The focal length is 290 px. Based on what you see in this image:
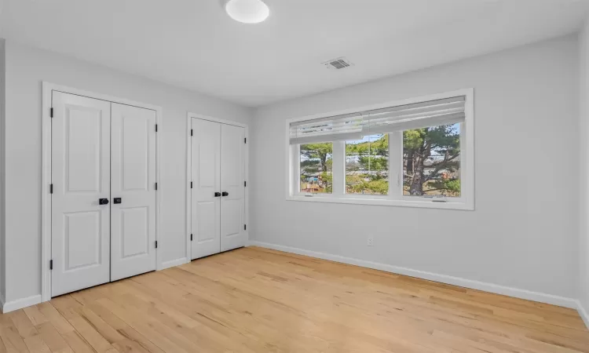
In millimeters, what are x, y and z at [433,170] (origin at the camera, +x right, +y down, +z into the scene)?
(1639, -70, 3420)

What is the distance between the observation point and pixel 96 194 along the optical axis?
3.10m

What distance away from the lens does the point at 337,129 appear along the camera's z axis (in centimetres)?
407

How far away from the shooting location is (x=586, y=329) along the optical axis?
2.19m

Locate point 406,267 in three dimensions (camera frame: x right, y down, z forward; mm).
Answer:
(1325, 1074, 3424)

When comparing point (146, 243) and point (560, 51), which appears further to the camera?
point (146, 243)

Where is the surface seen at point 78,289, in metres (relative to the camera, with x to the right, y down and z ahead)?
(-2.22, 1.16, 2.98)

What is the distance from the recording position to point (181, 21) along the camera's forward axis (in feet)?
7.58

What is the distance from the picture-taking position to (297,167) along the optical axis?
4.67 meters

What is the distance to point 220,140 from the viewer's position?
4453mm

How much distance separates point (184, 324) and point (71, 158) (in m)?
2.04

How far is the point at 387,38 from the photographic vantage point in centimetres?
259

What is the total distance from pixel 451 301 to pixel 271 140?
3278mm

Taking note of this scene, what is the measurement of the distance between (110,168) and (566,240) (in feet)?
14.9

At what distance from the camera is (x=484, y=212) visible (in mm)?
2926

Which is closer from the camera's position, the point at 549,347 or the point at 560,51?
the point at 549,347

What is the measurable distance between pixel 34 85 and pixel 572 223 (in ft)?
16.6

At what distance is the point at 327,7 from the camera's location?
214 centimetres

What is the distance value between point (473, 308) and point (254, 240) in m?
3.31

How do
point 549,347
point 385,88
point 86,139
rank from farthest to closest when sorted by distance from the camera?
1. point 385,88
2. point 86,139
3. point 549,347

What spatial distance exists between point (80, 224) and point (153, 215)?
0.77 metres

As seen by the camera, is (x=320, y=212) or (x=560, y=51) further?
(x=320, y=212)

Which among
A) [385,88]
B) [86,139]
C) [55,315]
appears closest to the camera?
[55,315]
